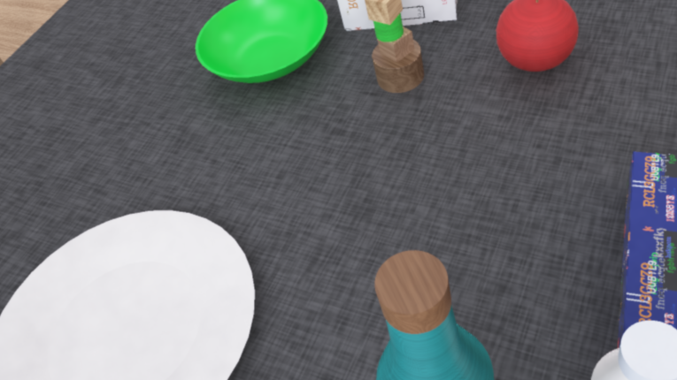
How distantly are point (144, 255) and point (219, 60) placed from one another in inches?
10.02

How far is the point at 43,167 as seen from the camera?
0.723m

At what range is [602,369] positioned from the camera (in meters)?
0.342

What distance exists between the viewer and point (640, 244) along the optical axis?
0.471 metres

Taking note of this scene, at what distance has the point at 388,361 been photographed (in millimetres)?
321

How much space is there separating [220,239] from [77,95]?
0.323 m

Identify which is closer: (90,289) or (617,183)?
(617,183)

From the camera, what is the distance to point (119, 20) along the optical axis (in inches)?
34.46

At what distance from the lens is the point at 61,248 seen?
62.3 cm

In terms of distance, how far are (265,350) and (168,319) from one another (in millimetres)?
91

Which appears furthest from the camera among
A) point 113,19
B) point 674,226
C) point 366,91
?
point 113,19

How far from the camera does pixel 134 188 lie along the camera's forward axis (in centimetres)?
67.4

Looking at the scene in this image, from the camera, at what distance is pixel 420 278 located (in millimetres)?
272

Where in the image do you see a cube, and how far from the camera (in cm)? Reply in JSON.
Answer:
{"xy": [397, 46], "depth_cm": 64.7}

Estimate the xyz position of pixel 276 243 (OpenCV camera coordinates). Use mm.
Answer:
(-55, 47, 593)

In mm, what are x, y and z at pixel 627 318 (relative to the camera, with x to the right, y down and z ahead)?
(192, 85, 439)

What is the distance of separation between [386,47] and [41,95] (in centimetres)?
42.8

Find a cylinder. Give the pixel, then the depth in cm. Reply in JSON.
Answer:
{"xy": [399, 71], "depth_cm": 65.8}

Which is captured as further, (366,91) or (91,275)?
(366,91)
